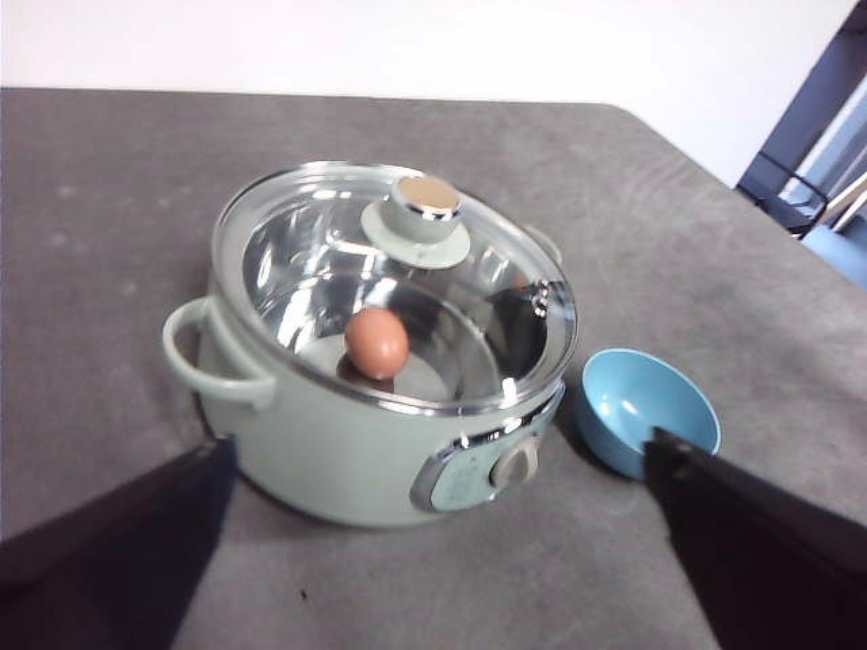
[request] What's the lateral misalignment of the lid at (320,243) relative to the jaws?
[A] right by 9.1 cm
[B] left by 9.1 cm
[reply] B
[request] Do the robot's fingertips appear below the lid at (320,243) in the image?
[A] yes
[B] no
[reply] A
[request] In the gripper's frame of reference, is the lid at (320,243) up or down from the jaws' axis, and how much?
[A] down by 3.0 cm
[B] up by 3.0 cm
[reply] A
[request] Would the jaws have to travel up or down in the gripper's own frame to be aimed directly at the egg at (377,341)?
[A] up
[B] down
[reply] B
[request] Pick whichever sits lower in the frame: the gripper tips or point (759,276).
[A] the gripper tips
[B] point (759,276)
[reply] A
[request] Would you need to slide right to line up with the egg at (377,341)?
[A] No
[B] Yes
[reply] A
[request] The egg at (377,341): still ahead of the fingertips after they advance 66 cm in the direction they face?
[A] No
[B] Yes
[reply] A
